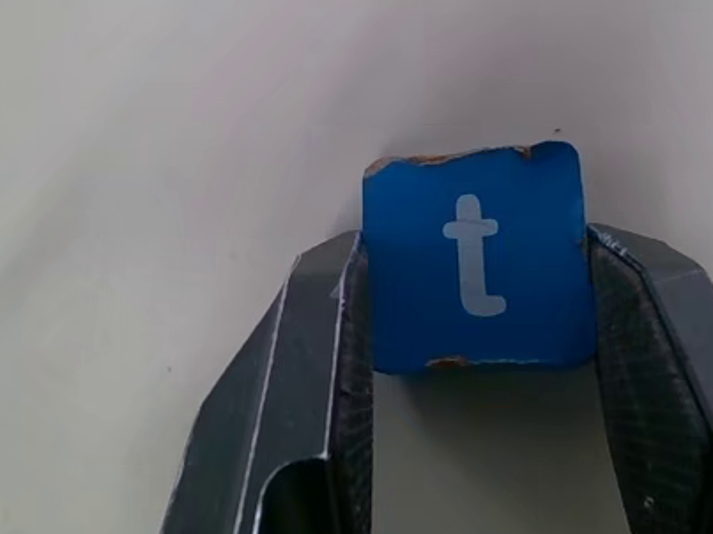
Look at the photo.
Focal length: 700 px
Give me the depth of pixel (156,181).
11.9cm
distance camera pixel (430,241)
9.7cm
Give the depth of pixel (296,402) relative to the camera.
6.6cm
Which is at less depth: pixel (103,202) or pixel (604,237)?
Pixel (604,237)
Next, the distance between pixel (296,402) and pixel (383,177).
4.5cm
